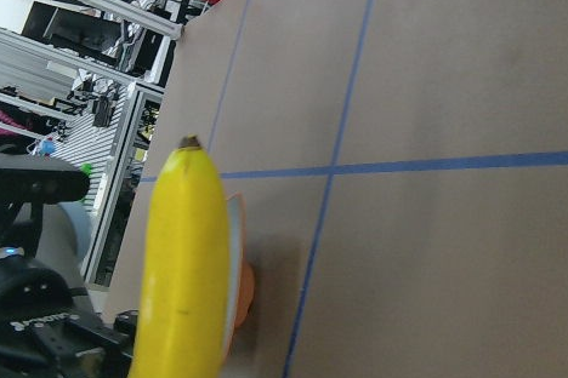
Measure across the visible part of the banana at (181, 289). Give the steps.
Physical span: about 4.5 cm
Endpoints: (142, 284), (227, 296)
Span in the image = sqrt((227 - 142)^2 + (296 - 284)^2) = 86 px
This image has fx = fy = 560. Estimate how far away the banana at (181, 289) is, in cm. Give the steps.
Depth = focal length * physical span / span in the image = 560 * 4.5 / 86 = 29.3 cm
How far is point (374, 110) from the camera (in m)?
0.604
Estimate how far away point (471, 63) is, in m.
0.497
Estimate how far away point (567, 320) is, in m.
0.357
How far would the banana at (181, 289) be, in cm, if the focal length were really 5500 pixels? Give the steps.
Depth = focal length * physical span / span in the image = 5500 * 4.5 / 86 = 287.8 cm
